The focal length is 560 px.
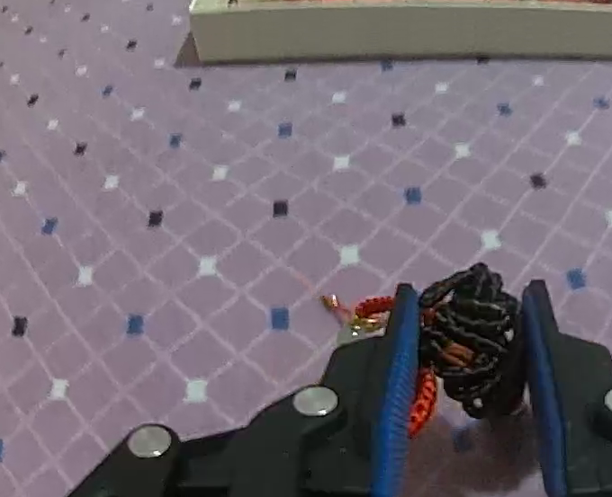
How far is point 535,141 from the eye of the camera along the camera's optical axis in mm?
229

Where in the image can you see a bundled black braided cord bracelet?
(476, 345)

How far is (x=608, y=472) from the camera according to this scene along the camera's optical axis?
62 millimetres

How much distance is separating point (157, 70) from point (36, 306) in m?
0.16

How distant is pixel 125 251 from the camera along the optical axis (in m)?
0.21

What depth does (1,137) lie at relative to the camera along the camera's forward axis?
27.6 cm

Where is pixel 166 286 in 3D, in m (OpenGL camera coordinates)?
(-0.052, -0.015, -0.202)

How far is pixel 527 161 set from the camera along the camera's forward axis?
22.2cm

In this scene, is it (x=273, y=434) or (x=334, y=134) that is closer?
(x=273, y=434)

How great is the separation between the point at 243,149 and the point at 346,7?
0.09 metres

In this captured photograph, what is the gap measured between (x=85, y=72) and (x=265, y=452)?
0.992 ft

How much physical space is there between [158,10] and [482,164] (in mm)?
257

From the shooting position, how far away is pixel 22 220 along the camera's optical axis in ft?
0.76

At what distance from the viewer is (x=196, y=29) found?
28.3 centimetres

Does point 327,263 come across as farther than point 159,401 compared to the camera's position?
Yes

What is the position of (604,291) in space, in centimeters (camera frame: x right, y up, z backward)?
(10.4, -1.8, -17.6)

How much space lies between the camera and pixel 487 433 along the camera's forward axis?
0.15m

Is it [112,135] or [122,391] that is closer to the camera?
[122,391]
